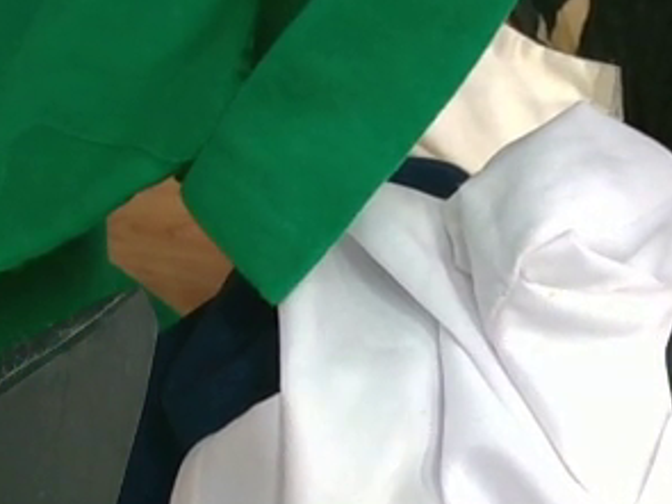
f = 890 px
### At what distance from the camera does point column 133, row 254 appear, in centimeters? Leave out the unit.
47

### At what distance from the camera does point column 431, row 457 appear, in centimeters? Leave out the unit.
25

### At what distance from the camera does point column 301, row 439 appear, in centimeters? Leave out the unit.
23

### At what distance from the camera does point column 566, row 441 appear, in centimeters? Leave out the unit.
25

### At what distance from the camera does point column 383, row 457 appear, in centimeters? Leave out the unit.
24

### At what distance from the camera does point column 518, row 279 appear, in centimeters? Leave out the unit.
25

